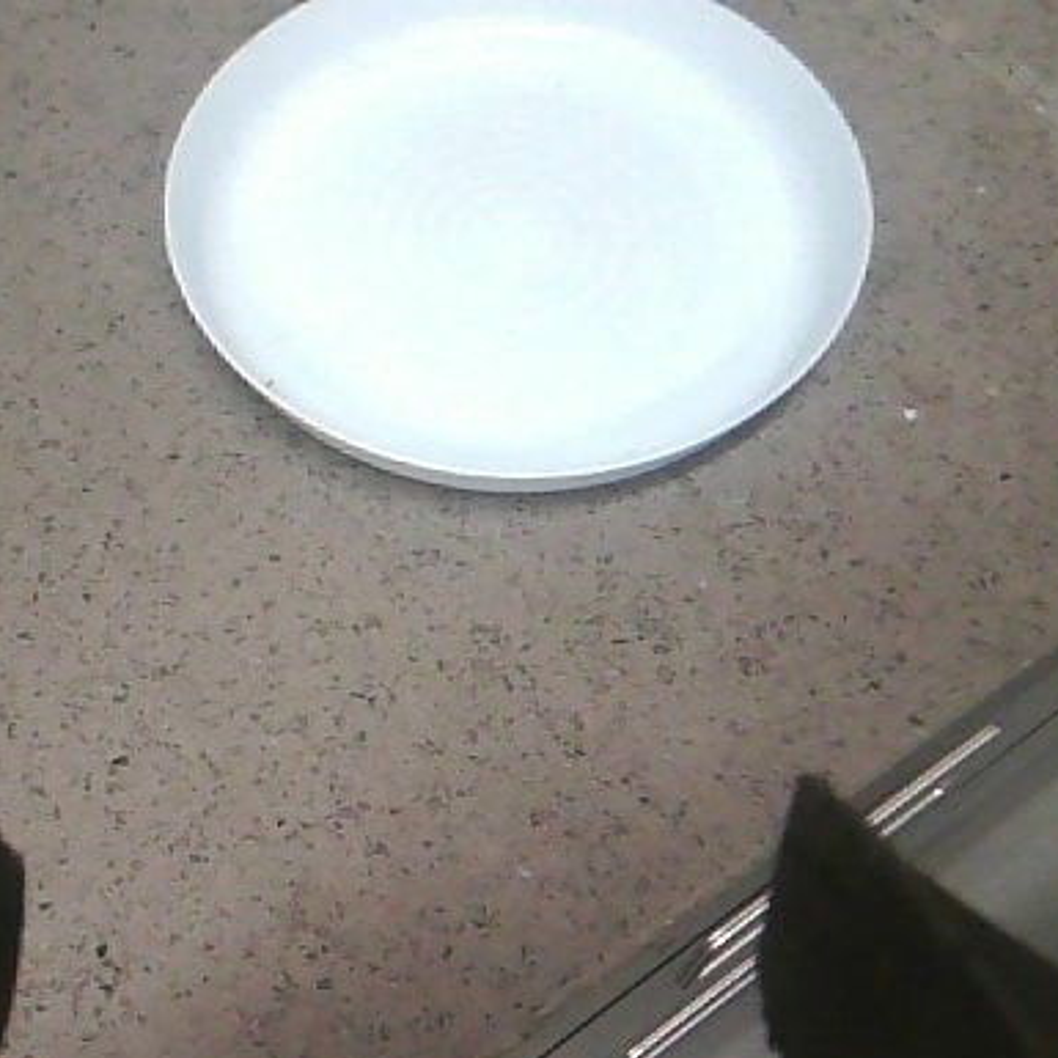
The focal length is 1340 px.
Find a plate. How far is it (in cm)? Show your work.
Position in the image: (515, 245)
Opposite edges: (169, 244), (869, 244)
Size in pixels = 869 − 169 = 700 px
Real size ≈ 18.0 cm
Distance = focal length × real size / size in pixels = 1340 × 18.0 / 700 = 34.5 cm
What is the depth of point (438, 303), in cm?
35.6
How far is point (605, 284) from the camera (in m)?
0.358
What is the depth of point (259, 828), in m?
0.292
